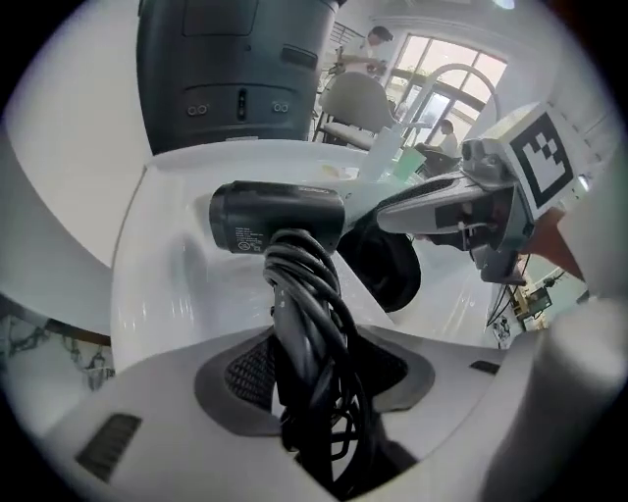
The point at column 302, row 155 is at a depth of 26.4 cm.
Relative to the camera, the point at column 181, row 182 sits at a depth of 15.7 cm.
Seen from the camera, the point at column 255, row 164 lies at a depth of 21.8 cm.
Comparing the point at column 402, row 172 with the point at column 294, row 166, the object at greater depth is the point at column 402, row 172.
